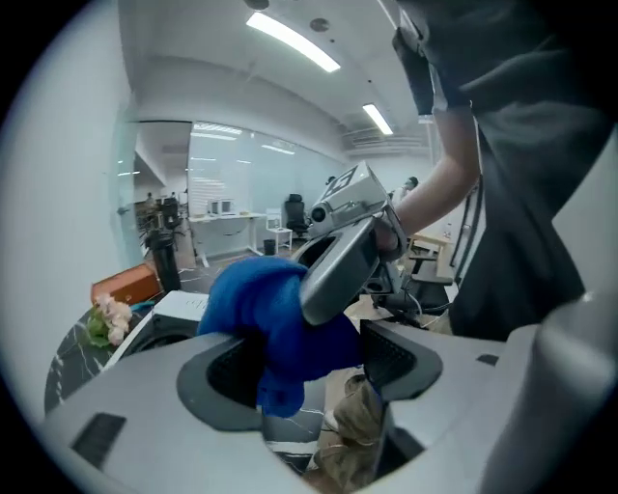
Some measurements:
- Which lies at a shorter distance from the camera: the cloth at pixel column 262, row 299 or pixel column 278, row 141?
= cloth at pixel column 262, row 299
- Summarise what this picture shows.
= A wide-angle view from a gripper shows a blue, soft-looking item between its jaws, with a person's arm holding a grey handheld device beside it, pink flowers on a dark marbled surface to the left, and an office with desks and chairs behind.
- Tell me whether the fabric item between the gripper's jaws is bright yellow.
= No, the fabric item between the jaws is blue.
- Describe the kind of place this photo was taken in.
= It is an indoor office-like space with white walls, glass partitions and bright ceiling lights.
